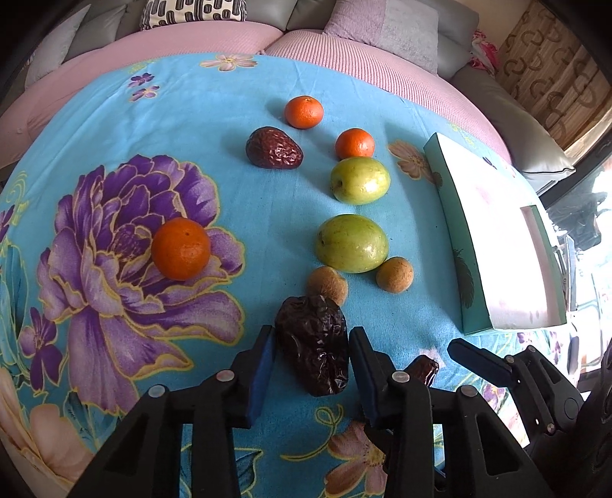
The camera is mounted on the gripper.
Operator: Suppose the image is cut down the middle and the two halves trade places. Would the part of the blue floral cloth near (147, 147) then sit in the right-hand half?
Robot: Yes.
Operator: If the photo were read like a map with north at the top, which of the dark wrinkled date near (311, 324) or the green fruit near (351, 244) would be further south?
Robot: The dark wrinkled date.
